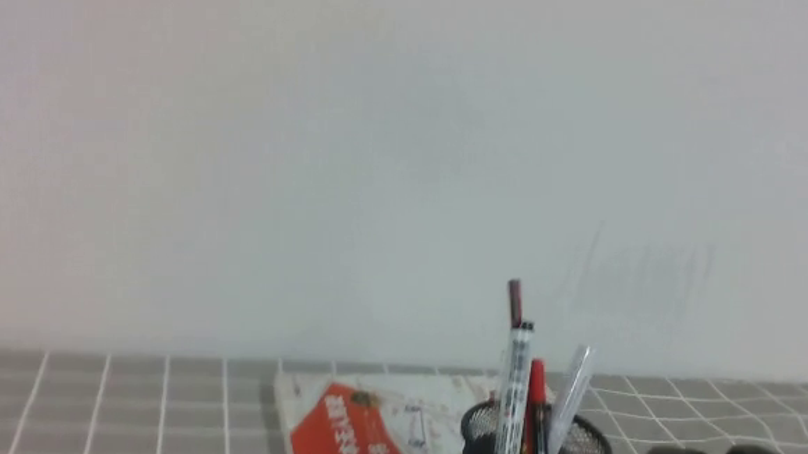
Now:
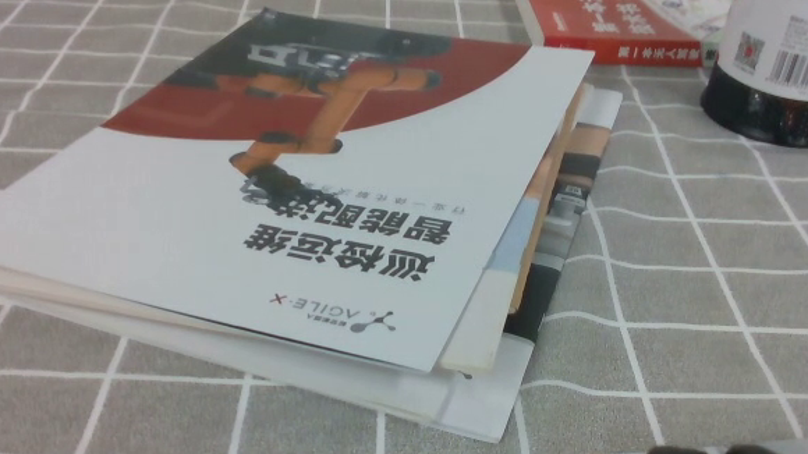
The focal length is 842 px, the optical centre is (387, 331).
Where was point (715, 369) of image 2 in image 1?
out of view
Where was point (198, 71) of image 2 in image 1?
out of view
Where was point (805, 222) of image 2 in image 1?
out of view
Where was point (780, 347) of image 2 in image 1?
out of view
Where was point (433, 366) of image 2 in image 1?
out of view
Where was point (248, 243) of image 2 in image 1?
out of view
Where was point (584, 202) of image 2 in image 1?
out of view
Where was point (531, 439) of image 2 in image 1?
out of view
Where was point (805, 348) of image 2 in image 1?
out of view
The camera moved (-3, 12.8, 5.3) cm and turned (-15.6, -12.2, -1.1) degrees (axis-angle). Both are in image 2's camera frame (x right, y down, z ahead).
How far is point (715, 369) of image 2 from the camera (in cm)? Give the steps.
Match in image 1: out of view, so can't triangulate
Estimated depth ≈ 31.6 cm
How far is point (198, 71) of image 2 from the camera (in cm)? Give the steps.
Match in image 1: out of view, so can't triangulate
Estimated depth ≈ 46.7 cm
